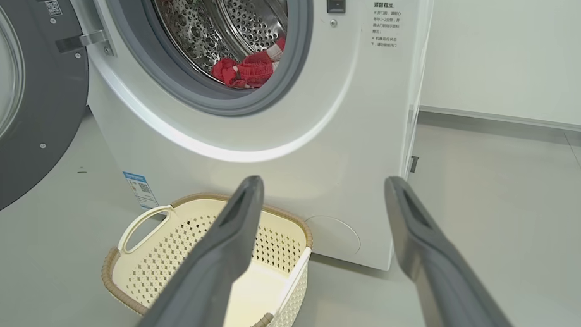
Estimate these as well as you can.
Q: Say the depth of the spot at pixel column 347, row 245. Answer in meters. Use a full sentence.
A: The camera sees the spot at pixel column 347, row 245 at a depth of 0.56 meters.
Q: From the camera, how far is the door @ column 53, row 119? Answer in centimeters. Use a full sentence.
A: The distance between the lens and the door @ column 53, row 119 is 48 centimeters.
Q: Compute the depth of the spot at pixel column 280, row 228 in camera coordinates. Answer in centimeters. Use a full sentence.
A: The depth of the spot at pixel column 280, row 228 is 56 centimeters.
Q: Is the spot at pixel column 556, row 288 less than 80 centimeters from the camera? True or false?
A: true
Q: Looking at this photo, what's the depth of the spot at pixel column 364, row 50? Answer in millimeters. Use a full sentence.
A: In this image, the depth of the spot at pixel column 364, row 50 is roughly 359 millimeters.
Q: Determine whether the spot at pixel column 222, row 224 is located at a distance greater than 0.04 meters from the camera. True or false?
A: true
